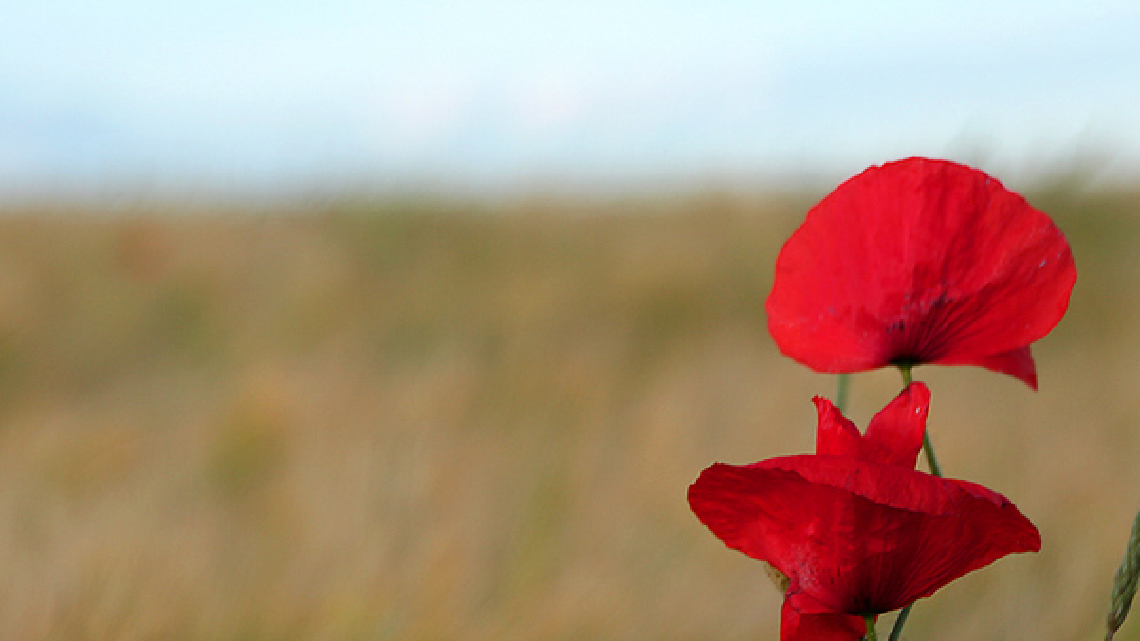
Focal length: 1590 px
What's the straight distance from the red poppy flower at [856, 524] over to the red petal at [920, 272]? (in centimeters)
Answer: About 6.6 cm, straight-line.
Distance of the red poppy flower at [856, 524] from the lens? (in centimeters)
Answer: It's 29.8 cm away.
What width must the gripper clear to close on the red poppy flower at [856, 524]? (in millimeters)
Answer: 58 mm, roughly.
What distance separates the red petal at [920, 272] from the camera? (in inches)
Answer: Roughly 13.0 in.
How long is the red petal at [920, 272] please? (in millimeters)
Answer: Best guess, 64 mm.
